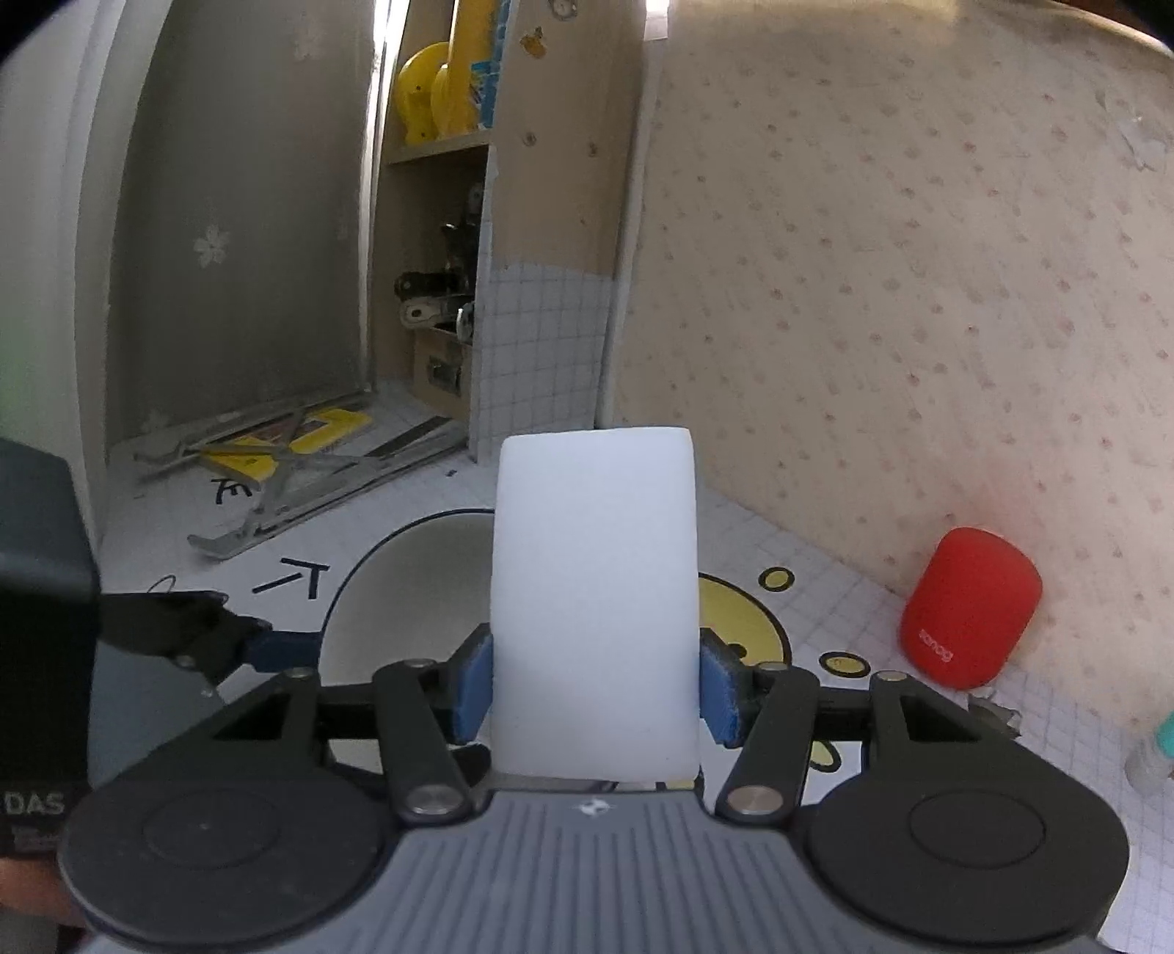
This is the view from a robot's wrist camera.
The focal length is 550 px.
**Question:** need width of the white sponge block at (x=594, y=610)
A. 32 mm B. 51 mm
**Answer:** B

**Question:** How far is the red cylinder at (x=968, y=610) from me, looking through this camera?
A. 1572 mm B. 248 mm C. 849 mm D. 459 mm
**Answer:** B

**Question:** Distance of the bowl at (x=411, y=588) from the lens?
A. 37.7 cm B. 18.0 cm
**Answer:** B

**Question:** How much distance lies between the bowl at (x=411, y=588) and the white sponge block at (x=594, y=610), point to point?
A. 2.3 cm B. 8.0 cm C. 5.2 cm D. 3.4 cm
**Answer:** B

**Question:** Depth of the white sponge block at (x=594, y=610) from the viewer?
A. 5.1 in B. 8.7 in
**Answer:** A

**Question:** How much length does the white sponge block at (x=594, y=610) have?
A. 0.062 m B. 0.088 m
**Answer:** B

